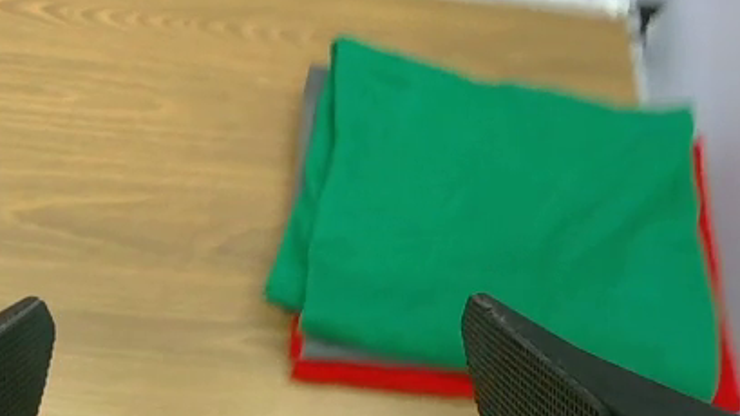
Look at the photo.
Q: Could you estimate how far the red cloth at (407, 378) is from the camera, in centimetres? Digits only.
A: 42.2
Q: From the tips of the fingers, how far is it to the green cloth at (455, 187), in centimetres? Digits only.
A: 31.0
Q: Test item: indicate whether the red cloth at (407, 378) is located left or right of the gripper.
A: right
